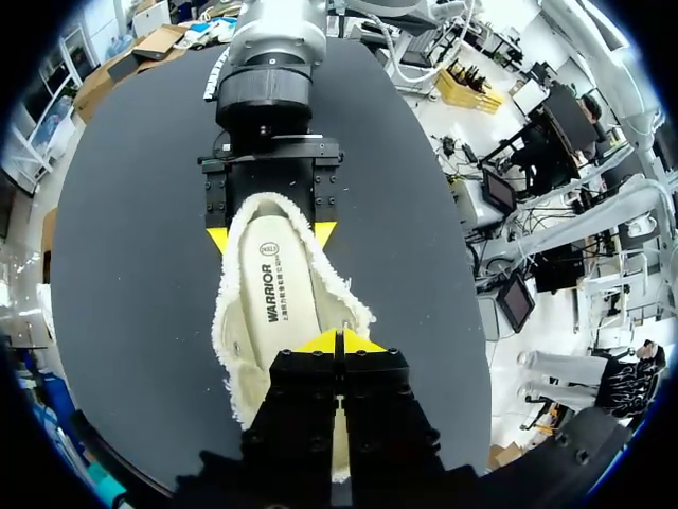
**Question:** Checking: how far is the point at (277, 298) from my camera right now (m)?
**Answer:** 0.186 metres, roughly.

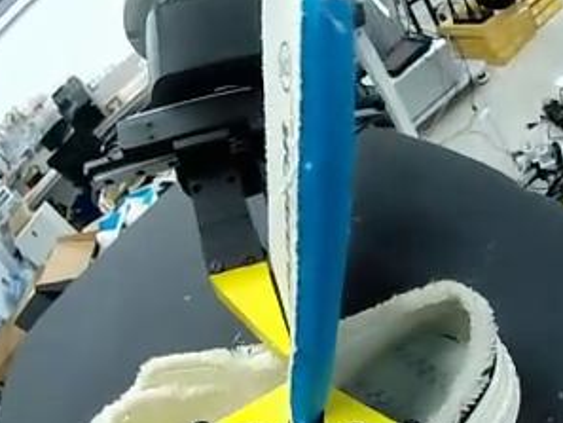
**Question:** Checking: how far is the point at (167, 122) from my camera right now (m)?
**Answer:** 0.159 metres, roughly.

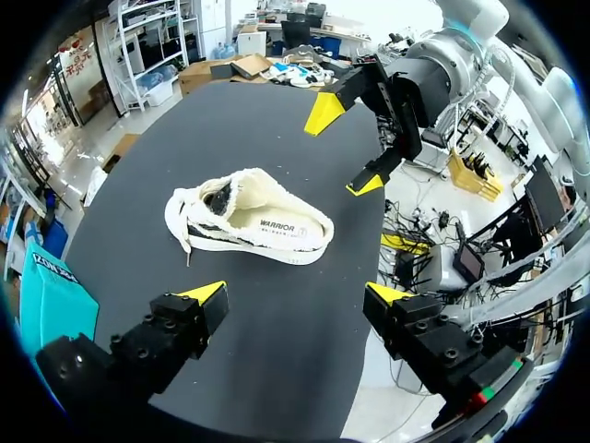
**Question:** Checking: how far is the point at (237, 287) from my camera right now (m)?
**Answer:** 0.257 metres, roughly.

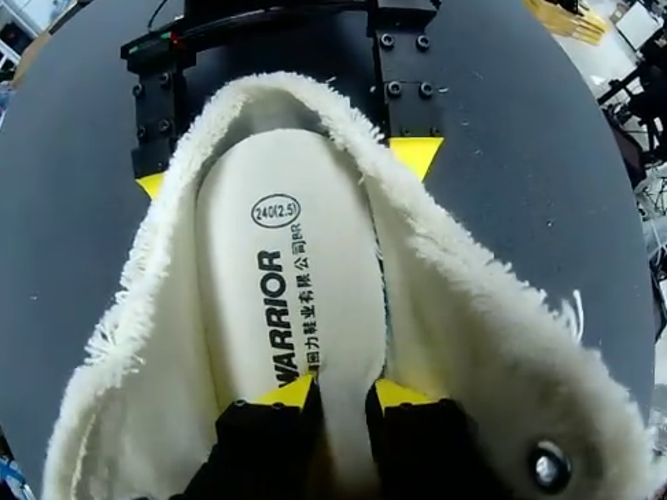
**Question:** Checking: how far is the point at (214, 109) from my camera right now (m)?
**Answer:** 0.085 metres, roughly.

